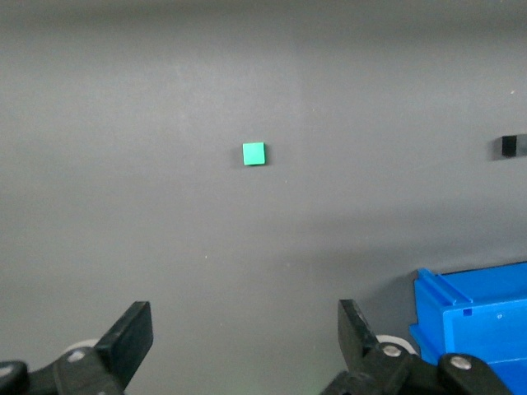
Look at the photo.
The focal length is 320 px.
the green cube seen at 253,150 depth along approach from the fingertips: 0.413 meters
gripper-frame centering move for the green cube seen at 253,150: 0.013 meters left and 0.117 meters up
